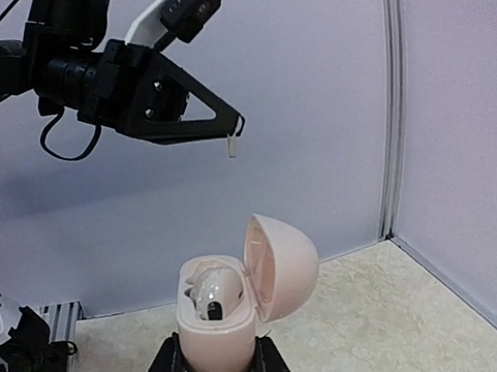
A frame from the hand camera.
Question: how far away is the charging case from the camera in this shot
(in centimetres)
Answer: About 8.1 cm.

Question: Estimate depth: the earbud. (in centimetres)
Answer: About 8.4 cm.

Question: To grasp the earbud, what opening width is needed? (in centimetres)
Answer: About 1.4 cm.

